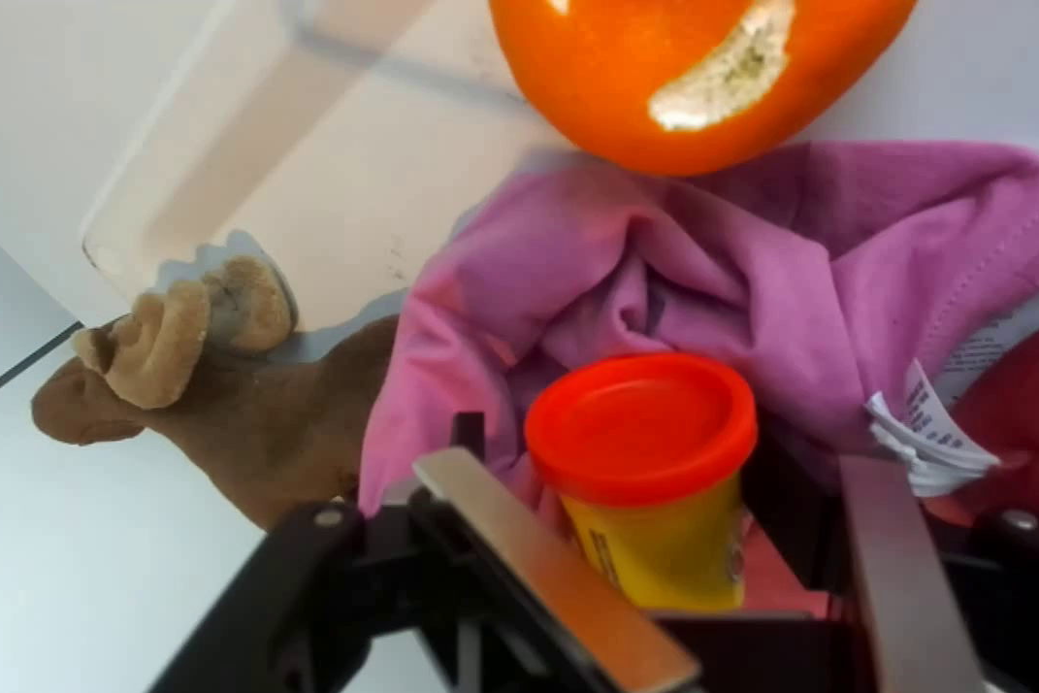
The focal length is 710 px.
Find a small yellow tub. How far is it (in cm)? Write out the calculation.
Position in the image: (659, 553)
Edges: (542, 475), (740, 484)
Apparent size = √((740 - 542)² + (484 - 475)²) = 198 px
Real size ≈ 3.9 cm
Depth = focal length × real size / apparent size = 710 × 3.9 / 198 = 14.0 cm
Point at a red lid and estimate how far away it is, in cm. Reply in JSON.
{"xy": [639, 428], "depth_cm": 14.4}
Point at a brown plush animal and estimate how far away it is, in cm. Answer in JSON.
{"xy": [280, 428], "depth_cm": 24.0}
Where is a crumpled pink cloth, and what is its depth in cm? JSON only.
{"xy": [736, 253], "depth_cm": 16.3}
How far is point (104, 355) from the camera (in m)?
0.248
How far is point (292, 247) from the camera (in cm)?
26.0
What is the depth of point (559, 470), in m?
0.135
